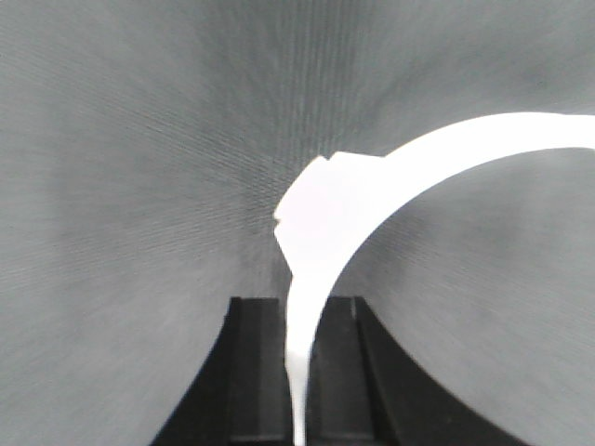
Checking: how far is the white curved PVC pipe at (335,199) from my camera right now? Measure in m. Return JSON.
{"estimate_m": 0.117}

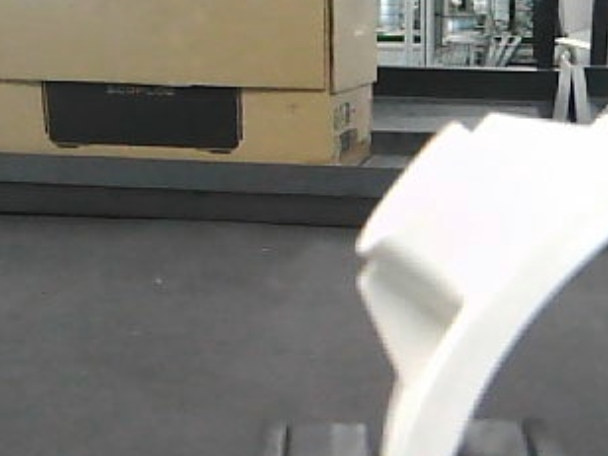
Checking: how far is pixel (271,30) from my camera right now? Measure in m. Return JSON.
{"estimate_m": 1.120}

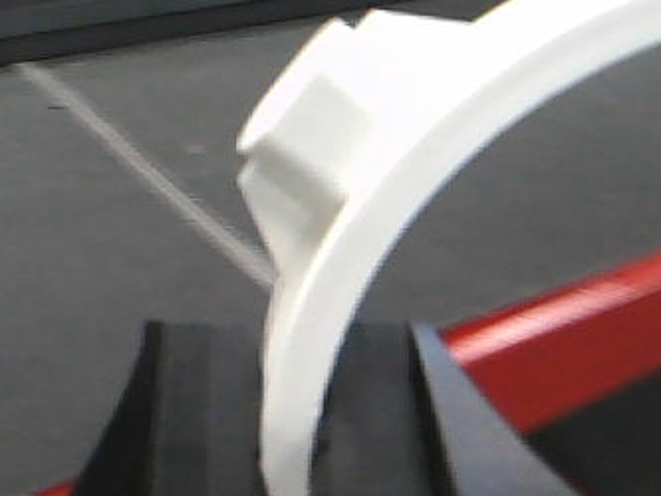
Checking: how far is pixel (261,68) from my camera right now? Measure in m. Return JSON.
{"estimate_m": 1.324}

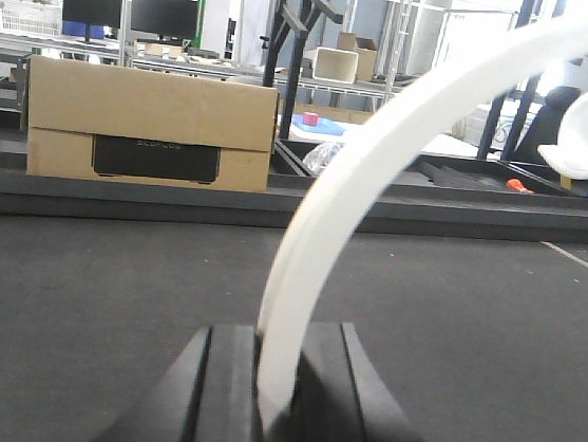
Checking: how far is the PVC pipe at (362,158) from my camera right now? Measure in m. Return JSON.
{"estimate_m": 0.090}

